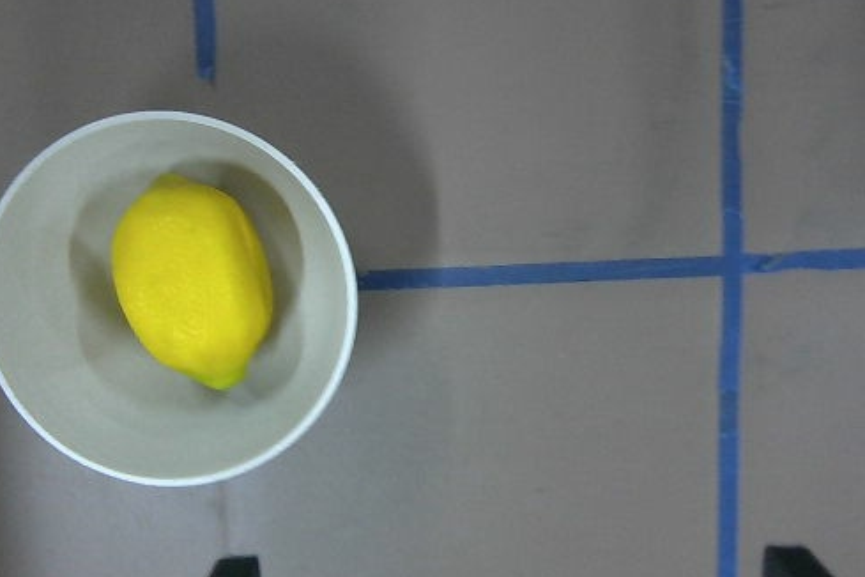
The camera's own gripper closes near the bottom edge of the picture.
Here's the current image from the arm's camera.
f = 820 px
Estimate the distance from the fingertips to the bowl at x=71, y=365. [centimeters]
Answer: 26 centimeters
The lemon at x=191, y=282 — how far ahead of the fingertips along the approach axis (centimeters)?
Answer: 18 centimeters
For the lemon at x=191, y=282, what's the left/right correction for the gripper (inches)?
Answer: Left by 5 inches
